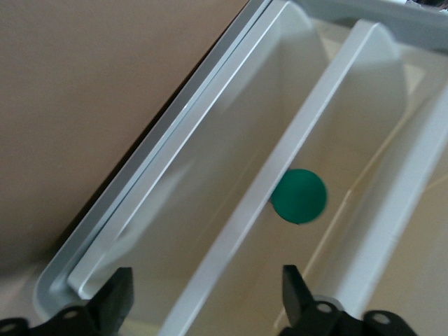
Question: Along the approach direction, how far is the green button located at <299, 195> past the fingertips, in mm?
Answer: 52

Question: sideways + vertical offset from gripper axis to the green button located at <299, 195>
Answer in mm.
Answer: right 67, up 39

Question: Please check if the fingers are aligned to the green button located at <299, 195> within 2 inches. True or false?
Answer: False.

